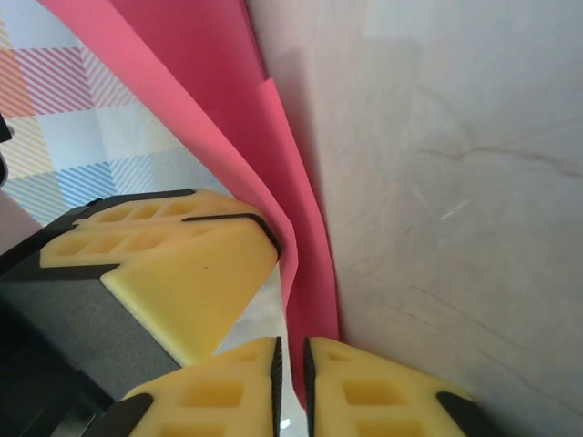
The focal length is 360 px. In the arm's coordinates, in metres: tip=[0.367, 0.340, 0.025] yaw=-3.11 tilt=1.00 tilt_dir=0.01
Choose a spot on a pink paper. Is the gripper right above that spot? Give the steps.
Pink paper: at (261, 170)
Where the gripper would land: (319, 341)
Gap right in the picture ≈ -0.020 m
Gap up in the picture ≈ 0.044 m
Picture right, in the arm's axes = (cos(yaw), sin(yaw)) = (cos(-3.11), sin(-3.11)) = (-1.000, -0.032)
Picture up, in the arm's axes = (-sin(yaw), cos(yaw)) = (0.032, -1.000)
Move = gap right × picture right + gap up × picture up = -0.020 × (-1.000, -0.032) + 0.044 × (0.032, -1.000) = (0.021, -0.043) m
Goal = tip + move = (0.367, 0.340) + (0.021, -0.043) = (0.388, 0.297) m
Length of the move = √(0.021² + (-0.043)²) = 0.048 m
Lined up (within 0.02 m)? 0.048 ≥ 0.02, so no
